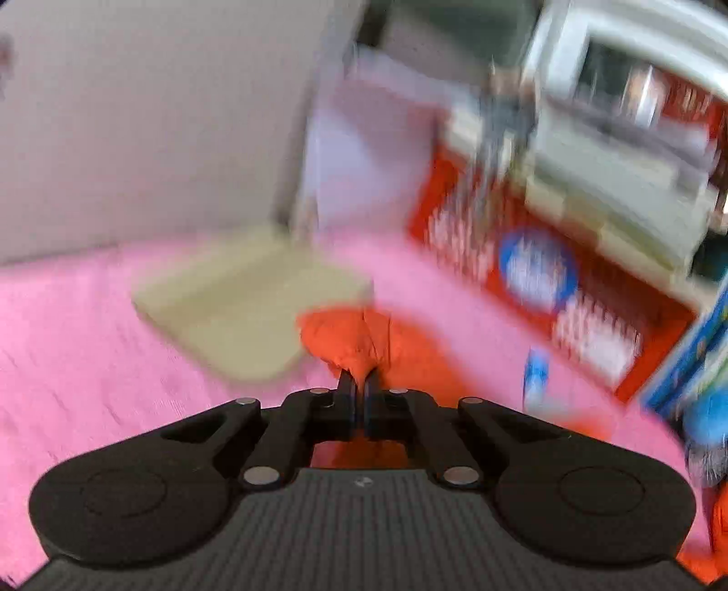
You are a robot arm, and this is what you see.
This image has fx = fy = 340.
What is the depth value of the surface at (275,316)?
Answer:
Approx. 22.1 cm.
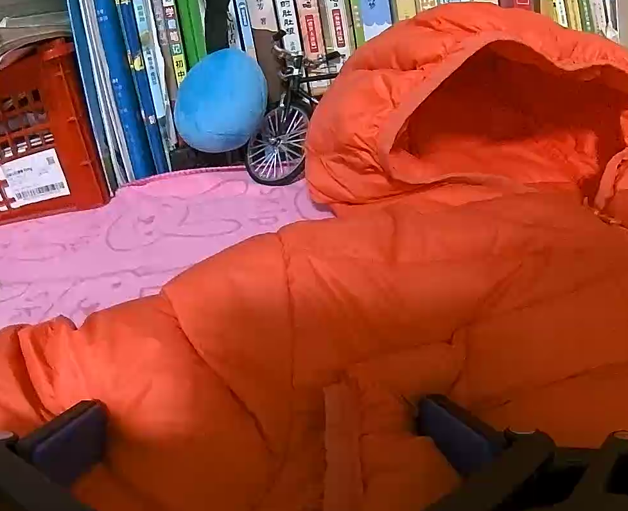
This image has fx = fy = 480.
What is the depth value of the surface at (494,359)?
Answer:
Approx. 13.8 cm.
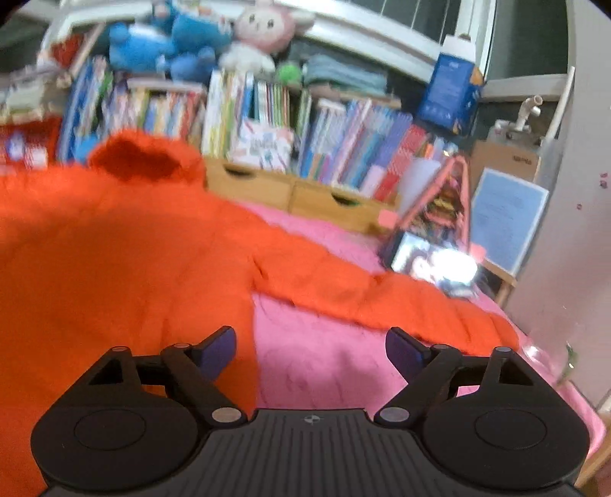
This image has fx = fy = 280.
What is the depth value of the surface at (278,256)?
Answer:
Approx. 31.2 cm.
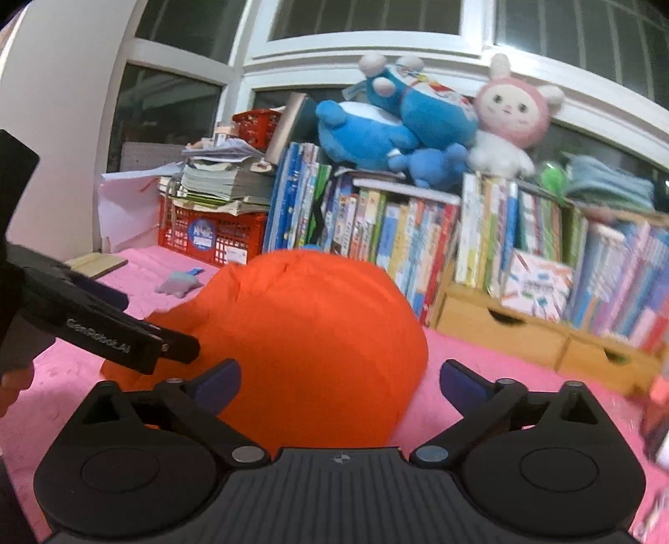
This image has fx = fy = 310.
What is the depth value of the surface at (414,196)?
Answer:
Approx. 53.7 cm.
